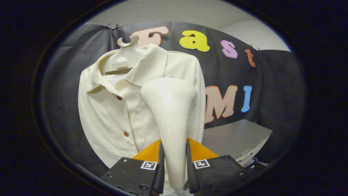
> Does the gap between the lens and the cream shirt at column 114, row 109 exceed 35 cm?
No
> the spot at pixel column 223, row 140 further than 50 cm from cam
No
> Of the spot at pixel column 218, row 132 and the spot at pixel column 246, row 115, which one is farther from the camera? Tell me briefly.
Probably the spot at pixel column 246, row 115.
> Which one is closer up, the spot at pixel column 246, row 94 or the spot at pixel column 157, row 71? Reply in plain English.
The spot at pixel column 157, row 71, by the look of it.
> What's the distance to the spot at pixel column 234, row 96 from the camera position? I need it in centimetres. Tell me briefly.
62.8 cm from the camera.
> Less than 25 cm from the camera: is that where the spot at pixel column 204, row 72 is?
No
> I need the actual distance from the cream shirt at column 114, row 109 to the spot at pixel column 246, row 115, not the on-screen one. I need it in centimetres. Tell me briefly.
Around 106.9 cm.
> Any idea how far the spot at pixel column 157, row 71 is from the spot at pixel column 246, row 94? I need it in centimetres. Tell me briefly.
roughly 86.6 cm
